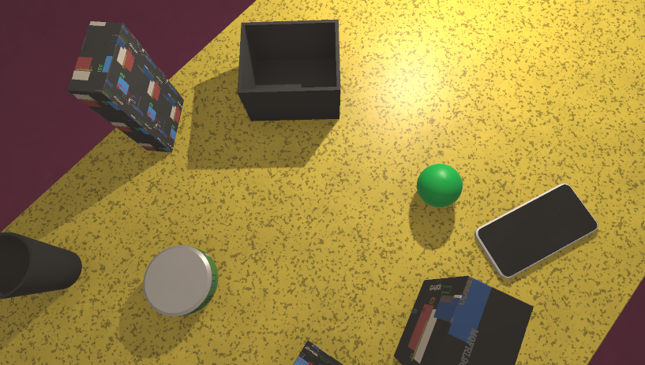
<question>Is the bin located at (290, 67) nearer to the camera than the ball located at (439, 185), or the other way round?</question>
<answer>Between the ball located at (439, 185) and the bin located at (290, 67), the lens is nearest to the ball.</answer>
<question>Compare the depth of the box located at (126, 87) and the spot at (65, 221). Which is farther?</question>
<answer>Comparing how far the box located at (126, 87) and the spot at (65, 221) are from the camera, the farther is the spot at (65, 221).</answer>
<question>How far is the ball located at (439, 185) to the can located at (180, 281)?</question>
<answer>Measured point to point, the ball located at (439, 185) and the can located at (180, 281) are 33.6 cm apart.</answer>
<question>Depth check: is the spot at (26, 197) in front of the spot at (279, 22) from the camera's point of view? (yes/no)</question>
<answer>no</answer>
<question>What is the depth value of the can located at (180, 281)?</question>
<answer>The distance between the lens and the can located at (180, 281) is 44.6 cm.</answer>
<question>Give me the range from the camera to the spot at (278, 93).</question>
<answer>The estimated depth of the spot at (278, 93) from the camera is 46.6 cm.</answer>
<question>Work out how far the bin located at (290, 67) is from the spot at (26, 197).</question>
<answer>The bin located at (290, 67) and the spot at (26, 197) are 112.7 cm apart.</answer>
